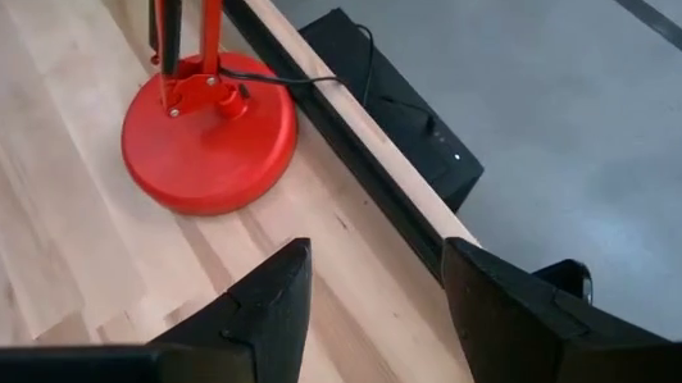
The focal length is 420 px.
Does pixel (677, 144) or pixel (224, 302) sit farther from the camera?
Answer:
pixel (677, 144)
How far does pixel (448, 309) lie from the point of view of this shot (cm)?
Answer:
30.4
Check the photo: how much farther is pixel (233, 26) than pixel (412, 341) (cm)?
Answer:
10.9
